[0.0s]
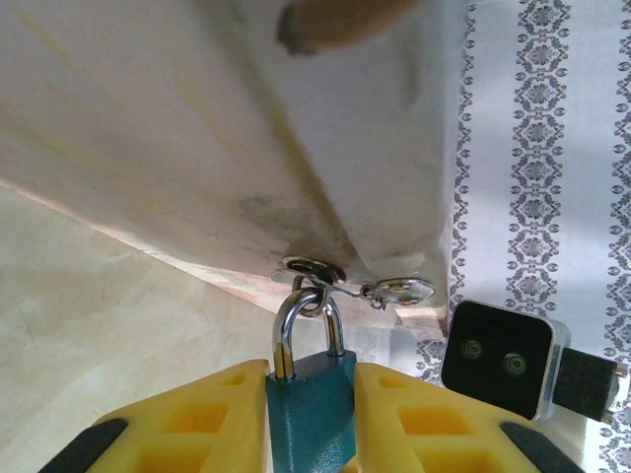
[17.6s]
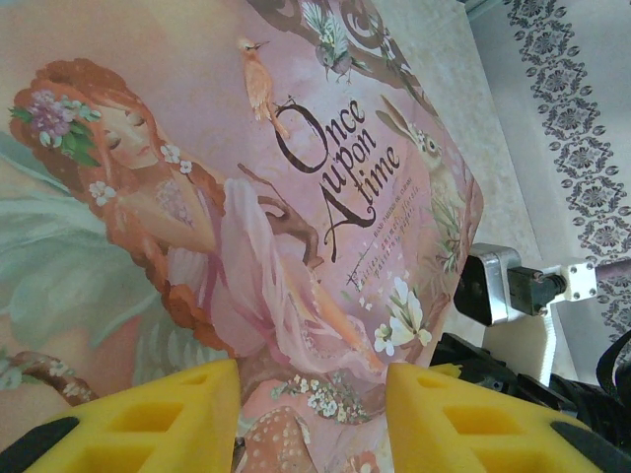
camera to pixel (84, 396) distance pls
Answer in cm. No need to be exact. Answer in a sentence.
The depth of pixel (84, 396) is 8 cm.
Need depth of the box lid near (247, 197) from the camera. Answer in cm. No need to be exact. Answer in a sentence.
The range from the camera to the box lid near (247, 197) is 12 cm.
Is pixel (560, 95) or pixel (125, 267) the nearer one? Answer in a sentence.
In the depth comparison of pixel (560, 95) and pixel (125, 267), the closer one is pixel (125, 267).
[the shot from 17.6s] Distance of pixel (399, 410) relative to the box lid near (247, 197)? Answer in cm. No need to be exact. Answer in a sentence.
A string stretched from the box lid near (247, 197) to pixel (399, 410) would measure 8 cm.
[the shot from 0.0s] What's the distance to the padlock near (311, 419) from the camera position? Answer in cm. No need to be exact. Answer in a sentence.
The camera sees the padlock near (311, 419) at a depth of 8 cm.
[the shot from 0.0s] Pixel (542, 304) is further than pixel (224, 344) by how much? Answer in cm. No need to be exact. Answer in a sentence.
The depth offset of pixel (542, 304) relative to pixel (224, 344) is 43 cm.
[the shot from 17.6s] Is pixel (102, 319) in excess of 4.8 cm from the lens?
yes
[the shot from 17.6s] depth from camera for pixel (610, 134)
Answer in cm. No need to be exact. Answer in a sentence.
The scene depth at pixel (610, 134) is 53 cm.
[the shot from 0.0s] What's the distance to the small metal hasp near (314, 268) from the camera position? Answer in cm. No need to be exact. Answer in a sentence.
The small metal hasp near (314, 268) appears at a camera distance of 9 cm.
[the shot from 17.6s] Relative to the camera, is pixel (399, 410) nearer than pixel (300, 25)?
yes
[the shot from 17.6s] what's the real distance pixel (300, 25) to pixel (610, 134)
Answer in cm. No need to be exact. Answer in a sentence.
The vector from pixel (300, 25) to pixel (610, 134) has a length of 57 cm.
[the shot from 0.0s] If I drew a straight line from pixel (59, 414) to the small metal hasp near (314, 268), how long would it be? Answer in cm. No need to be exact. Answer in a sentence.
The vector from pixel (59, 414) to the small metal hasp near (314, 268) has a length of 7 cm.
